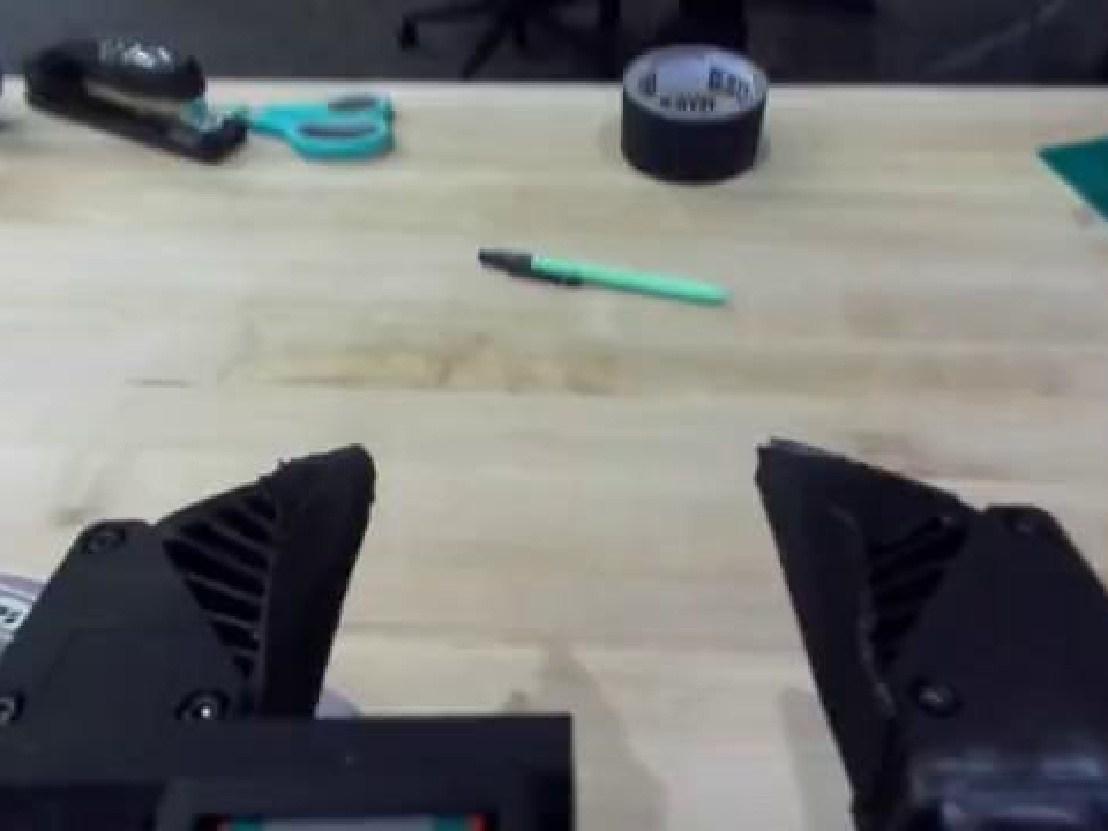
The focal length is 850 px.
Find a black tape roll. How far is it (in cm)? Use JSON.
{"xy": [695, 88], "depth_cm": 56.7}
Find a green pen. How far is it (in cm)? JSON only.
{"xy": [566, 273], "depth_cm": 48.5}
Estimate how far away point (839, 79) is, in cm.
229.4
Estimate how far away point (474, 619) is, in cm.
35.3
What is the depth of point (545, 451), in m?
0.409
